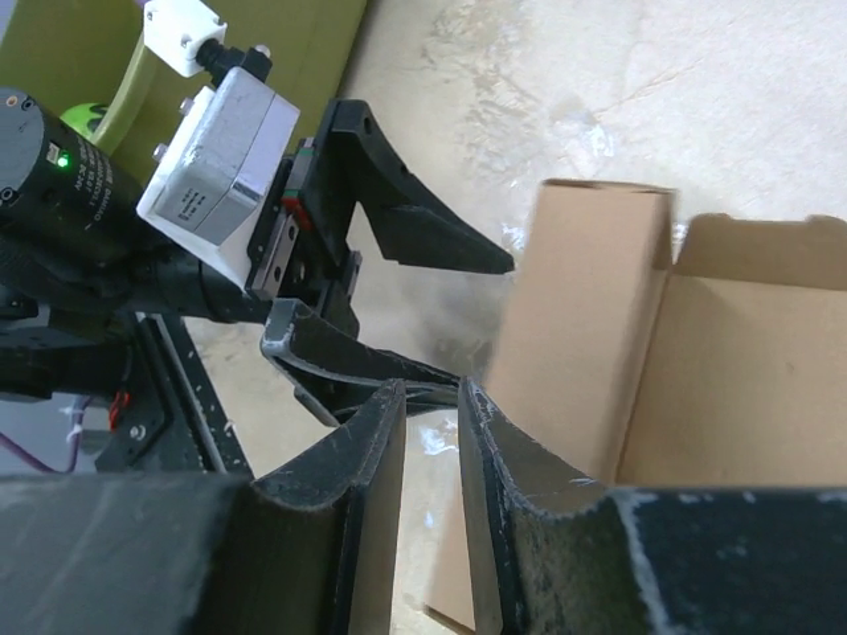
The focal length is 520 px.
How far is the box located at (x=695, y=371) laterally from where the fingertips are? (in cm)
13.0 cm right, roughly.

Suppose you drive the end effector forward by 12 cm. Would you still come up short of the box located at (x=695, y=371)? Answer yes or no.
No.

